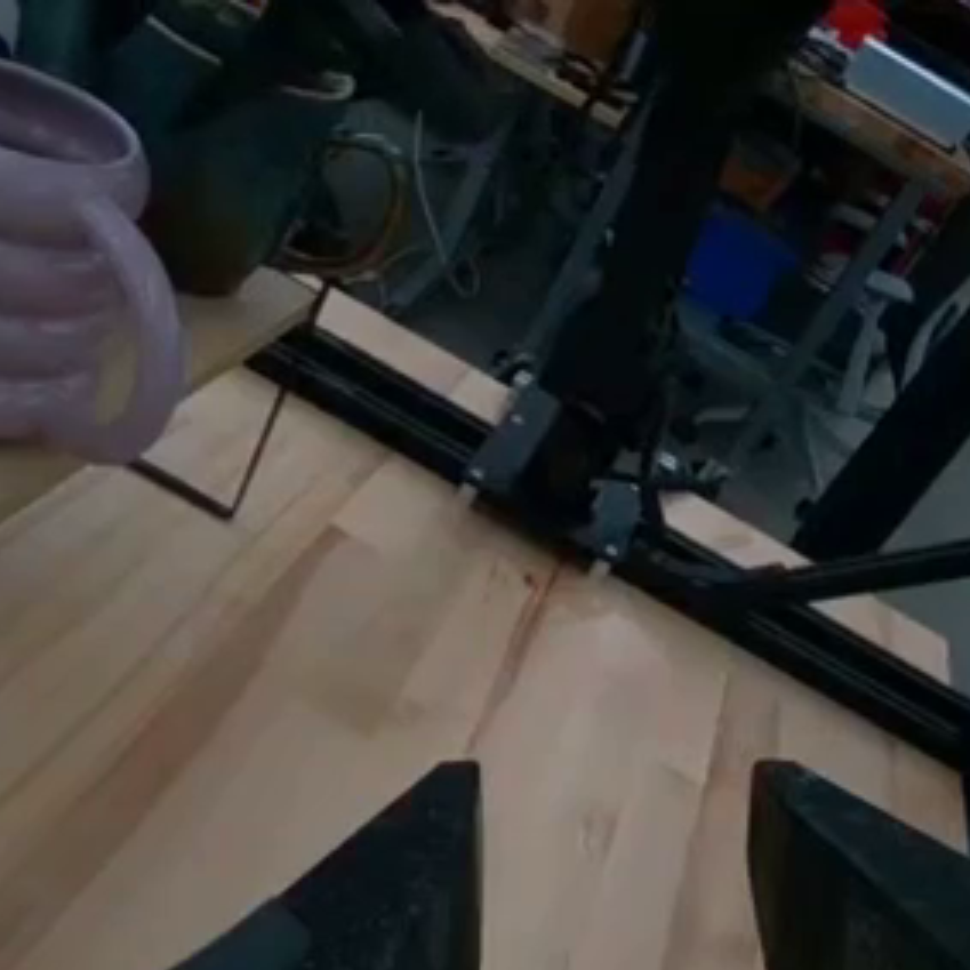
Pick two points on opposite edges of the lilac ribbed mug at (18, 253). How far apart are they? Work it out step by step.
Actual size ≈ 12.3 cm
Endpoints: (1, 435), (35, 73)
Size in pixels = √((35 - 1)² + (435 - 73)²) = 364 px
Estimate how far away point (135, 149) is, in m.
0.360
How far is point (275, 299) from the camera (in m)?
0.562
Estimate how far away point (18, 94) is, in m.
0.370
